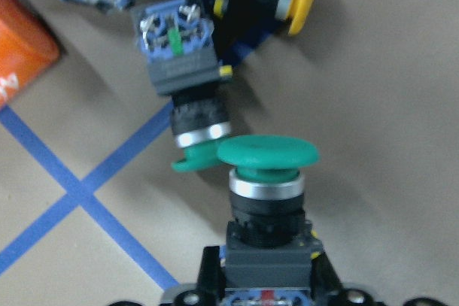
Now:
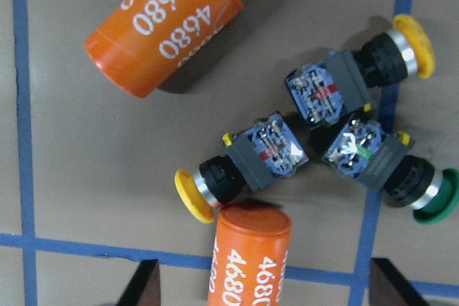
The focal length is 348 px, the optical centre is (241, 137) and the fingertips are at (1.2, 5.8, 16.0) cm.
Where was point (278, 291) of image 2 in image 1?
out of view
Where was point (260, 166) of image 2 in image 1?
out of view
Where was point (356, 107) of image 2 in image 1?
out of view
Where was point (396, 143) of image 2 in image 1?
[213, 60]
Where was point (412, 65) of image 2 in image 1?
[286, 2]
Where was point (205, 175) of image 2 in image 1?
out of view
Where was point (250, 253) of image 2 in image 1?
out of view
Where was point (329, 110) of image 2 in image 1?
out of view
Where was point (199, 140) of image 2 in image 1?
out of view
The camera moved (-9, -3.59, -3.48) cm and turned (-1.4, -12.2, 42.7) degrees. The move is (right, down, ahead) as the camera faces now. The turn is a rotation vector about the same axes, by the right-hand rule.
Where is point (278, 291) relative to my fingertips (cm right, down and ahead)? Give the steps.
In image 1: out of view, so can't triangulate
Depth by eye ~ 21.0 cm
Right of the camera = (x - centre x) * depth / focal length = (278 - 241) * 21.0 / 348 = 2.2 cm
Down from the camera = (y - centre y) * depth / focal length = (291 - 137) * 21.0 / 348 = 9.3 cm
From the fingertips = (right, down, depth) - fingertips = (2.2, 9.3, 21.0) - (1.2, 5.8, 16.0) = (1.0, 3.5, 5.0) cm
Is that point where the fingertips would close? no
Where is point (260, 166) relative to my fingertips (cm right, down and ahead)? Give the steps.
In image 1: out of view, so can't triangulate
Depth by eye ~ 20.1 cm
Right of the camera = (x - centre x) * depth / focal length = (260 - 241) * 20.1 / 348 = 1.1 cm
Down from the camera = (y - centre y) * depth / focal length = (166 - 137) * 20.1 / 348 = 1.7 cm
From the fingertips = (right, down, depth) - fingertips = (1.1, 1.7, 20.1) - (1.2, 5.8, 16.0) = (-0.1, -4.1, 4.1) cm
Is that point where the fingertips would close? no
